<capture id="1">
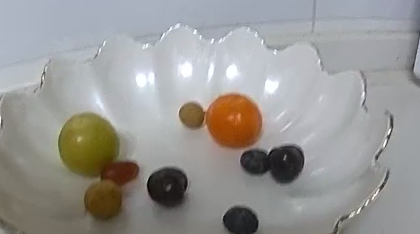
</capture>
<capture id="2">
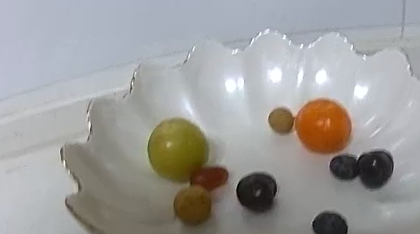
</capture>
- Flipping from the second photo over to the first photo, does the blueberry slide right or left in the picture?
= left
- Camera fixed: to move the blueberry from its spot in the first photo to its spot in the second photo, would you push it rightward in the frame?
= yes
